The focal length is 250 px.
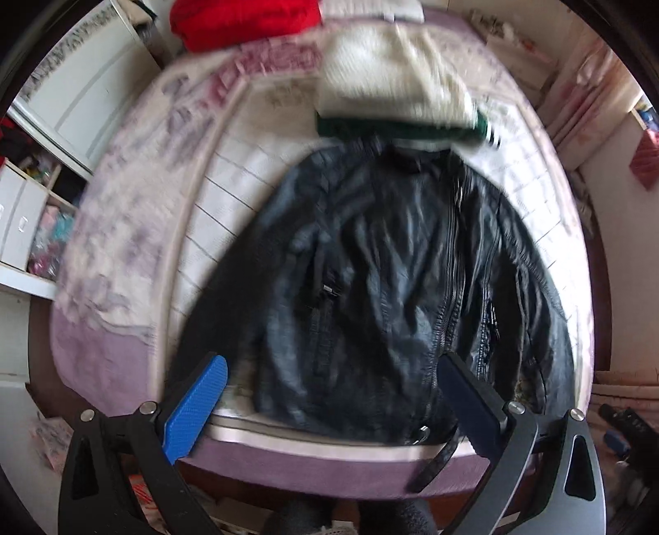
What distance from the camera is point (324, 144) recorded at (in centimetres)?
42.7

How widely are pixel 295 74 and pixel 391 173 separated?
44.4 cm

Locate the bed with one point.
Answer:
(103, 353)

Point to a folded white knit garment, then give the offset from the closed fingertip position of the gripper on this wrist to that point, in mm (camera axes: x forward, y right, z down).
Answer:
[387,82], offset (173, 91, -348)

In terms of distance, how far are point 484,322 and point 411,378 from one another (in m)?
0.14

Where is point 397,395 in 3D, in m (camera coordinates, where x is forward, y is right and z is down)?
(0.302, 0.090, 0.155)

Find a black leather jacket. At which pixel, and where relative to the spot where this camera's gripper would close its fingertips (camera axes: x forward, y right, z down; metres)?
[370, 268], offset (0.223, 0.058, -0.051)

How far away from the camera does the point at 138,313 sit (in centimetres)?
38.3

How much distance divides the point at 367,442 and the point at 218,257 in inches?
14.54

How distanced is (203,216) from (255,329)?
24.3 cm

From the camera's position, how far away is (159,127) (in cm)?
51.8

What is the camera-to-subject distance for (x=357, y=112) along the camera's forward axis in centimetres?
35.4

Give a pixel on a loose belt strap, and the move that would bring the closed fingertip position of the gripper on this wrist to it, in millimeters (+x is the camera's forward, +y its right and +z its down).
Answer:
(436, 460), offset (129, 147, 216)

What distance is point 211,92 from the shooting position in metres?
0.53

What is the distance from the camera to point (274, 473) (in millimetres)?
294

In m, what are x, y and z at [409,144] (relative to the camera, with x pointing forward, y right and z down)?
(0.401, 0.145, -0.248)

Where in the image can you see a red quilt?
(243,20)

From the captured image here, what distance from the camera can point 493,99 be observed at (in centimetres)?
43.6

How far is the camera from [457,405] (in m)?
0.09
